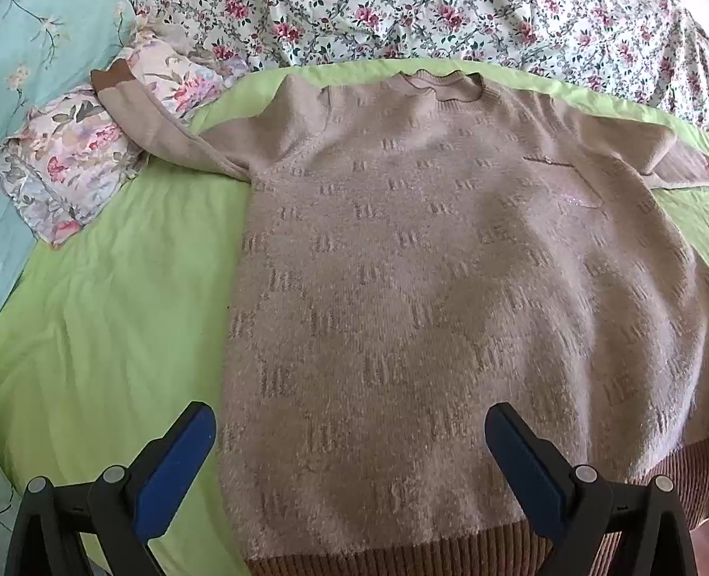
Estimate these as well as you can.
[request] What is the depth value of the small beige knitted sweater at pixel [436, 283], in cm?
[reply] 18.8 centimeters.
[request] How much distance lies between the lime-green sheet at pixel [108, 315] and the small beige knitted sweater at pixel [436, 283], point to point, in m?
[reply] 0.237 meters.
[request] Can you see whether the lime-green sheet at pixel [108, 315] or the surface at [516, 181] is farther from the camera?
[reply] The surface at [516, 181].
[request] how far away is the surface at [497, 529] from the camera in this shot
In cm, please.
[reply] 10.1 centimeters.
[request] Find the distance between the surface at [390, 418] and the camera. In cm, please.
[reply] 14.1 centimeters.
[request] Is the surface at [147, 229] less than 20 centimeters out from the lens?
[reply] No.
